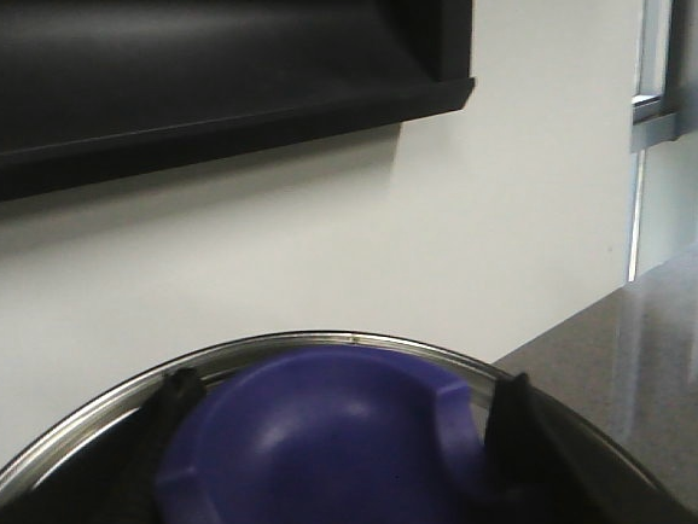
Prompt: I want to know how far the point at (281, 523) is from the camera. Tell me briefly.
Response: Seen from the camera, the point at (281, 523) lies at a depth of 0.093 metres.

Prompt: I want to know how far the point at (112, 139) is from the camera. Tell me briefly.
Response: Seen from the camera, the point at (112, 139) lies at a depth of 0.279 metres.

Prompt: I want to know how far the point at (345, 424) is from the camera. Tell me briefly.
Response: Seen from the camera, the point at (345, 424) lies at a depth of 0.104 metres.

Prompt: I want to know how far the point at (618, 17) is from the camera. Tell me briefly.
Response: Seen from the camera, the point at (618, 17) lies at a depth of 0.632 metres.

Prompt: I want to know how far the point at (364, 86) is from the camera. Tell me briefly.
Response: Seen from the camera, the point at (364, 86) lies at a depth of 0.377 metres.

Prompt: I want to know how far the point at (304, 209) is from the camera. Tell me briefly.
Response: Seen from the camera, the point at (304, 209) lies at a depth of 0.446 metres.

